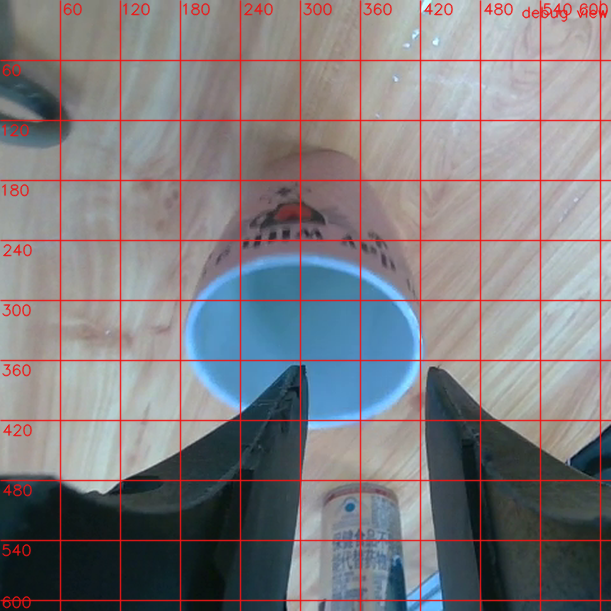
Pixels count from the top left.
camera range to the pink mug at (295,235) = 0.14 m
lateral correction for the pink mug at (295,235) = left
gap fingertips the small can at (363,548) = 0.22 m
